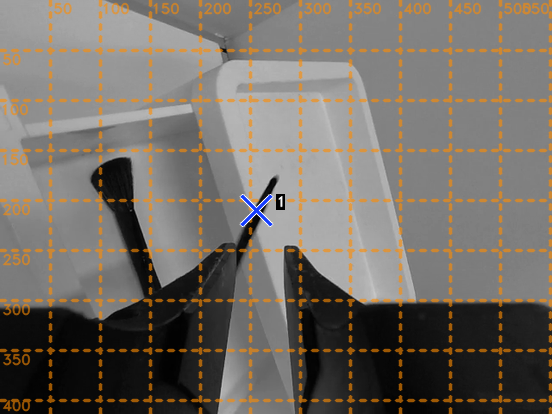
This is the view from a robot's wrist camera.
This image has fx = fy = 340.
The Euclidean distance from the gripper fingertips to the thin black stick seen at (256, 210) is 2 inches.
